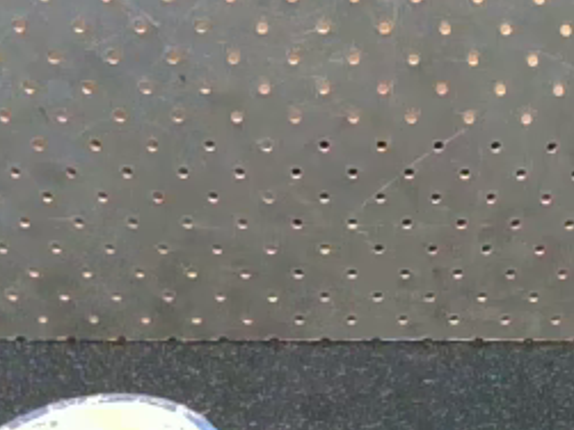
camera to the spot at (x=444, y=145) distance pls
(Unit: centimeters) -> 33.4
From where this photo was taken, how far away is the spot at (x=21, y=319)? (Unit: centimeters) -> 38.9
please estimate depth for the spot at (x=314, y=389)
(Unit: centimeters) -> 34.6
What's the z-distance of the spot at (x=216, y=101) from the camera? (Unit: centimeters) -> 33.6
how far the spot at (x=444, y=145) from the spot at (x=547, y=72)
(Unit: centimeters) -> 5.4
